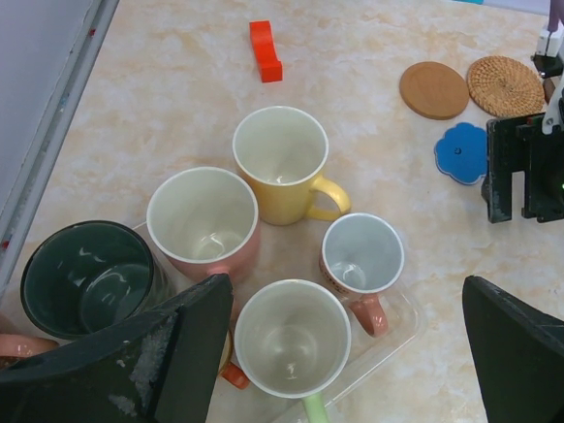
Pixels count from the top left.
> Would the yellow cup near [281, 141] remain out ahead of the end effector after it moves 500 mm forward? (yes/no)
No.
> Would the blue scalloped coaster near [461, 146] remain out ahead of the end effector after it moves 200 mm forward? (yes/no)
Yes.
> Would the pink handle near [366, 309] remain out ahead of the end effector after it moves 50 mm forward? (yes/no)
Yes.
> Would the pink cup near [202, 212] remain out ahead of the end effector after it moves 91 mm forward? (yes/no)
Yes.
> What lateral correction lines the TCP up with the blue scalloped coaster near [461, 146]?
Around 141 mm to the right.
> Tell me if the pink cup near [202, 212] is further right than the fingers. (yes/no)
No.
